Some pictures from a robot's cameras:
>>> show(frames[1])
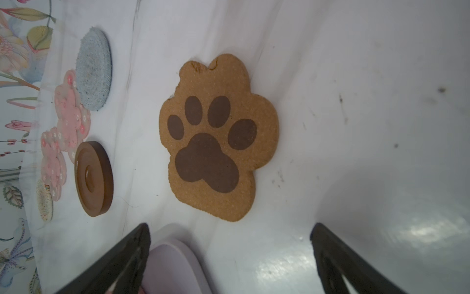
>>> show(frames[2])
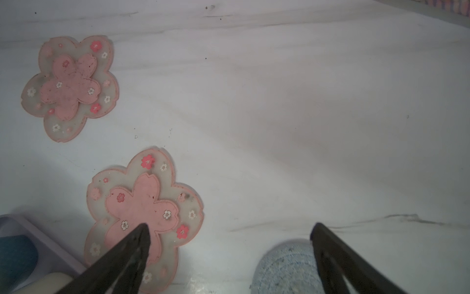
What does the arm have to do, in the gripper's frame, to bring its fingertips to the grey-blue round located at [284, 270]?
Shift 6.2 cm to the right, 11.0 cm down and 3.6 cm forward.

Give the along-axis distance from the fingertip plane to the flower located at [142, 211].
Close to 8.5 cm.

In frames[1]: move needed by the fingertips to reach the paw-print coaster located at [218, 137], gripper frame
Head 0.6 cm to the left, 3.0 cm up and 5.6 cm forward.

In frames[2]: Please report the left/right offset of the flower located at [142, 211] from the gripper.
Best guess: 10.6 cm to the left.

